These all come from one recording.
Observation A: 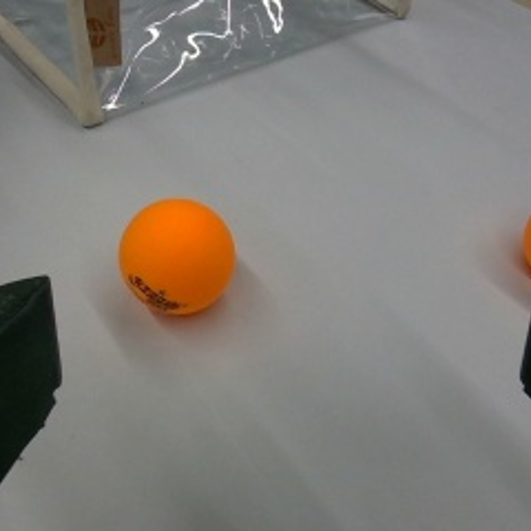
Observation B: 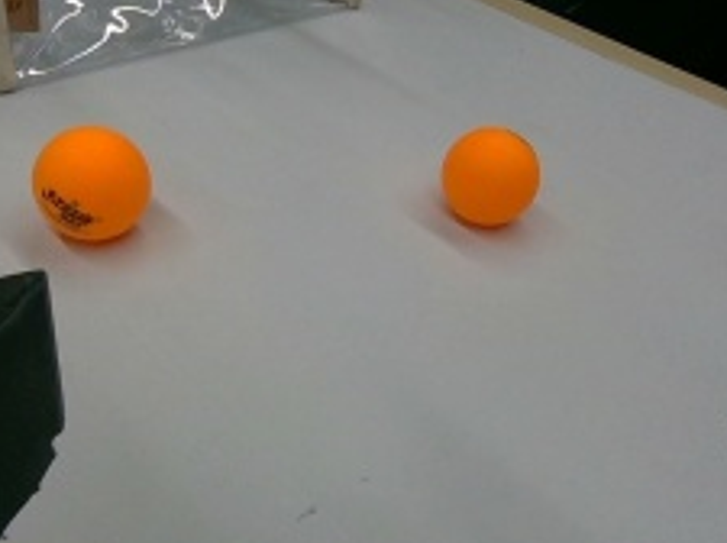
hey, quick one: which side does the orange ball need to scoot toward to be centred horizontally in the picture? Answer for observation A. right
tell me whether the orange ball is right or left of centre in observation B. left
